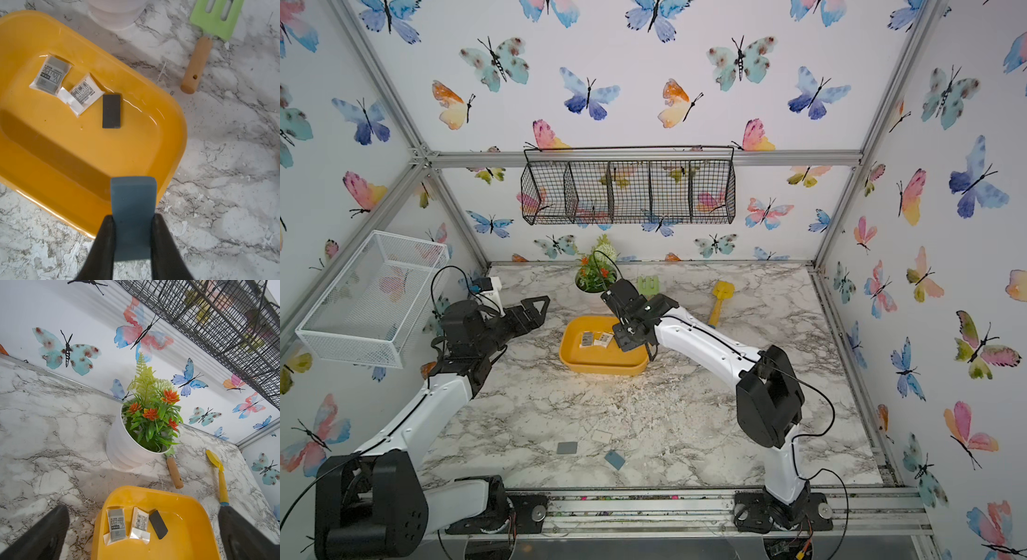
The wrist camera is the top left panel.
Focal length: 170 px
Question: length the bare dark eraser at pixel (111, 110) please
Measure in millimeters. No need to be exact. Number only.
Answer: 46

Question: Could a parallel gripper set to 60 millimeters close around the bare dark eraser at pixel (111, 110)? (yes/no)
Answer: Yes

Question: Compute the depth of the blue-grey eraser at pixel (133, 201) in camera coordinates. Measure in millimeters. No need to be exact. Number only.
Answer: 85

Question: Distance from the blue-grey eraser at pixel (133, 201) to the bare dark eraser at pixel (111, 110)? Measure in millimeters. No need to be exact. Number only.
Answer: 163

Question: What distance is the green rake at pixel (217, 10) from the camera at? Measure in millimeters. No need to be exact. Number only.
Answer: 262

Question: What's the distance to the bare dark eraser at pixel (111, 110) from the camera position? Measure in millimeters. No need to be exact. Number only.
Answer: 235

